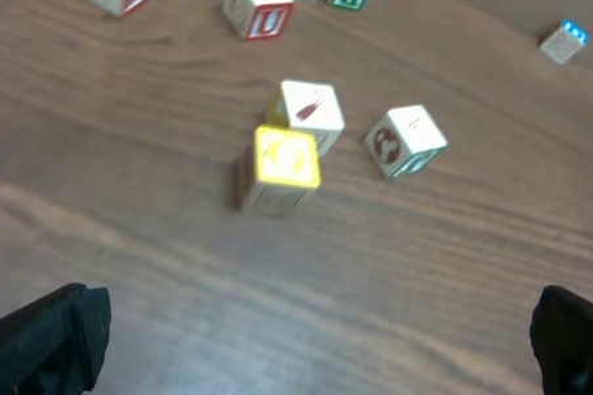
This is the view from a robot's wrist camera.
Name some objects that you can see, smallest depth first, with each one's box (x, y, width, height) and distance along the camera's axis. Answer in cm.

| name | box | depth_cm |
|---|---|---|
| wooden alphabet block | [237, 126, 83, 89] | 19.0 |
| wooden alphabet block | [266, 80, 79, 76] | 21.9 |
| wooden alphabet block | [365, 105, 82, 73] | 23.9 |
| wooden alphabet block | [539, 20, 50, 44] | 43.4 |

